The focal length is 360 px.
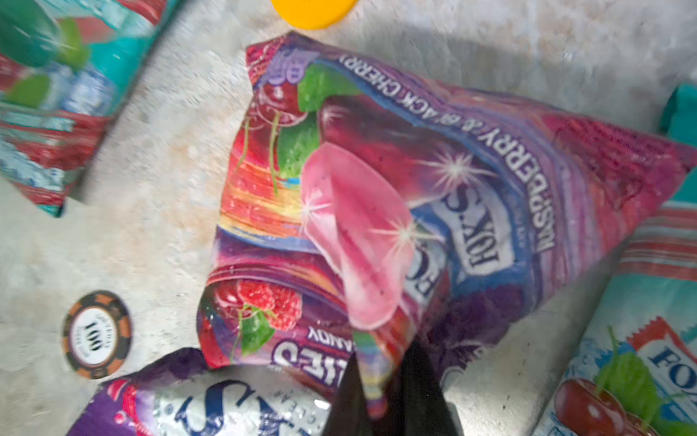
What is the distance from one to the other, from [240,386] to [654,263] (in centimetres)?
14.1

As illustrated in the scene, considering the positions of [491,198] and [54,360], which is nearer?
[491,198]

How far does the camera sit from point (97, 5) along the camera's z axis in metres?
0.20

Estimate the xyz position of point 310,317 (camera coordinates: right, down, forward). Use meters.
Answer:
(-0.010, 0.025, 0.099)

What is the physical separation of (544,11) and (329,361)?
16.6 cm

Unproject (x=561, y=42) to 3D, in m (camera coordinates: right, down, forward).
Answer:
(0.096, -0.073, 0.153)

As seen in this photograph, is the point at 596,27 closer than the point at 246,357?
No

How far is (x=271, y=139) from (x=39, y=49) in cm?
18.0

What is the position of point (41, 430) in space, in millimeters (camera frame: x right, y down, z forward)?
(-154, 100, 196)

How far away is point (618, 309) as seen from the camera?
122 mm

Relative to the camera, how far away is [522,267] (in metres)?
0.09

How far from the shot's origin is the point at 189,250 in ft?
0.61

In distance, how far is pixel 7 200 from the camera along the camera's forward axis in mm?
216

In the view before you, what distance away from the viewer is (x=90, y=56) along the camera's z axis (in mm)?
201

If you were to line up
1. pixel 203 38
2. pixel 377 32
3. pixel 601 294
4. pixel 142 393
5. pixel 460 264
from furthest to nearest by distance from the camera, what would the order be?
pixel 203 38, pixel 377 32, pixel 601 294, pixel 142 393, pixel 460 264

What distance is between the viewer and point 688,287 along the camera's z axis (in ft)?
0.37

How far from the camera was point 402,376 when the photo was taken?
7.8 centimetres

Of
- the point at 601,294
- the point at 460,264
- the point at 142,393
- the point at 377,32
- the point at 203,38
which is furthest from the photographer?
the point at 203,38

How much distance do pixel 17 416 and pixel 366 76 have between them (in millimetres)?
239

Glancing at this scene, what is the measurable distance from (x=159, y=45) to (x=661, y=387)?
26.6 cm

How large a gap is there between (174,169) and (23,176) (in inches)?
3.21

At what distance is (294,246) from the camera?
0.10 meters
